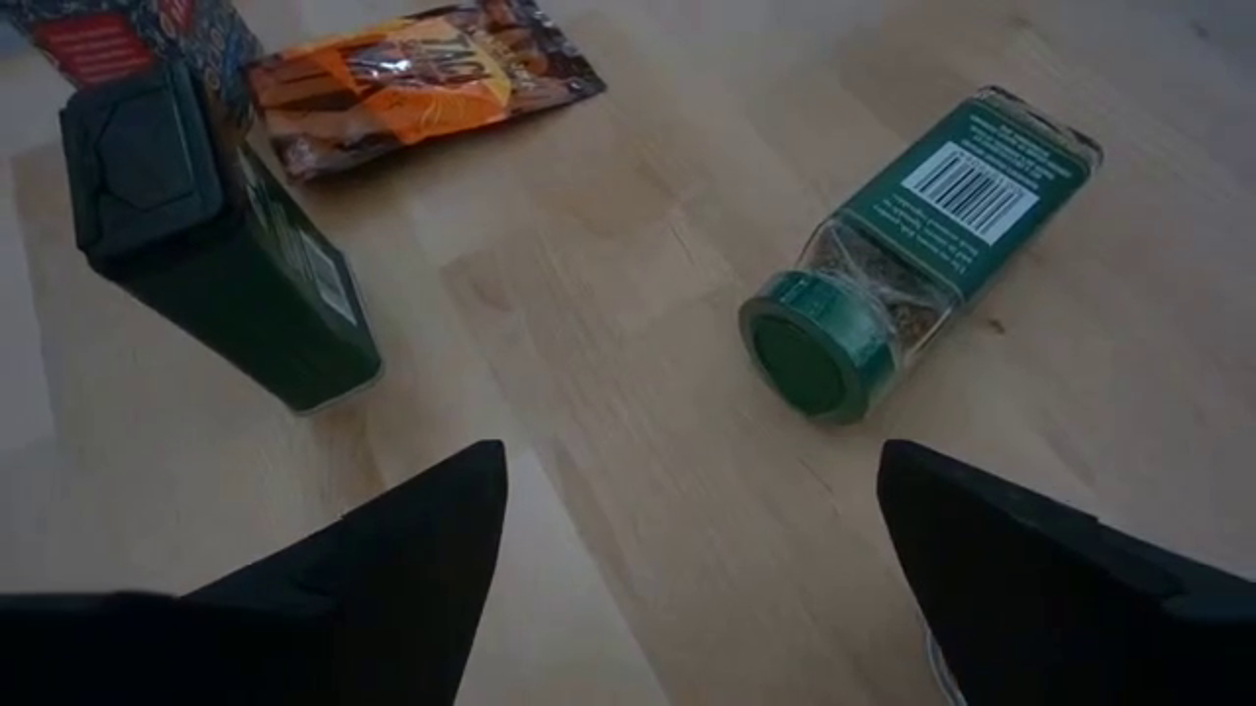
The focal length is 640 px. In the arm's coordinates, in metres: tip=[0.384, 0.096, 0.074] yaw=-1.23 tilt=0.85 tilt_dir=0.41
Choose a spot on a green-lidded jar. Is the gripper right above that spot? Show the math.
Green-lidded jar: pixel (923, 244)
Spot straight below the gripper: (691, 552)
Gap right in the picture ≈ 0.064 m
Gap up in the picture ≈ 0.071 m
Picture right, in the arm's axes = (cos(yaw), sin(yaw)) = (cos(-1.23), sin(-1.23)) = (0.334, -0.942)
Picture up, in the arm's axes = (-sin(yaw), cos(yaw)) = (0.942, 0.334)
Move = gap right × picture right + gap up × picture up = 0.064 × (0.334, -0.942) + 0.071 × (0.942, 0.334) = (0.088, -0.037) m
New position = tip + move = (0.384, 0.096) + (0.088, -0.037) = (0.472, 0.059) m
Length of the move = √(0.088² + (-0.037)²) = 0.095 m
Lined up (within 0.02 m)? 0.095 ≥ 0.02, so no
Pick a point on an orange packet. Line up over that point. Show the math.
Orange packet: pixel (422, 81)
Spot straight below the gripper: (691, 552)
Gap right in the picture ≈ -0.095 m
Gap up in the picture ≈ 0.172 m
Picture right, in the arm's axes = (cos(yaw), sin(yaw)) = (cos(-1.23), sin(-1.23)) = (0.334, -0.942)
Picture up, in the arm's axes = (-sin(yaw), cos(yaw)) = (0.942, 0.334)
Move = gap right × picture right + gap up × picture up = -0.095 × (0.334, -0.942) + 0.172 × (0.942, 0.334) = (0.130, 0.147) m
New position = tip + move = (0.384, 0.096) + (0.130, 0.147) = (0.514, 0.243) m
Length of the move = √(0.130² + 0.147²) = 0.196 m
Lined up to begin with (within 0.02 m)? 0.196 ≥ 0.02, so no
